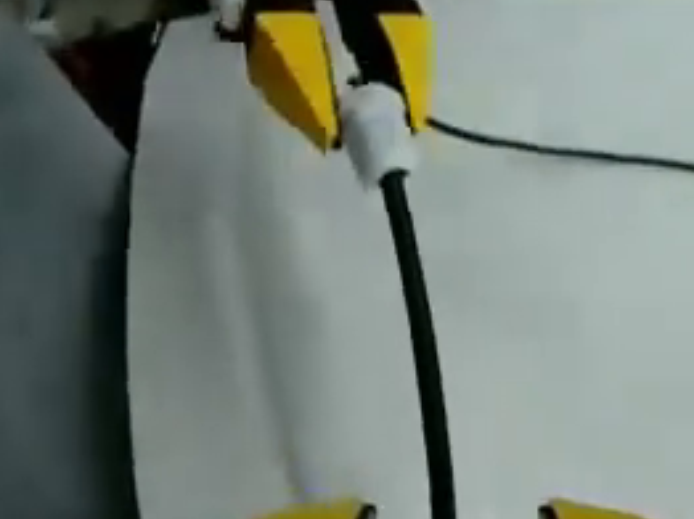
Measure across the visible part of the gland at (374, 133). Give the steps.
True size: about 1.9 cm
Opposite edges: (343, 144), (406, 123)
Size in the image = sqrt((406 - 343)^2 + (144 - 123)^2) = 66 px
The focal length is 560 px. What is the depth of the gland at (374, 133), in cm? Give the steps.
Distance = focal length * true size / size in the image = 560 * 1.9 / 66 = 16.1 cm
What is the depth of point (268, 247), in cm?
33.5
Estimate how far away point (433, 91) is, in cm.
49.2
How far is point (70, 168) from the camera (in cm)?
31.6
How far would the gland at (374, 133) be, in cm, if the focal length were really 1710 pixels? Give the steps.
Distance = focal length * true size / size in the image = 1710 * 1.9 / 66 = 49.2 cm
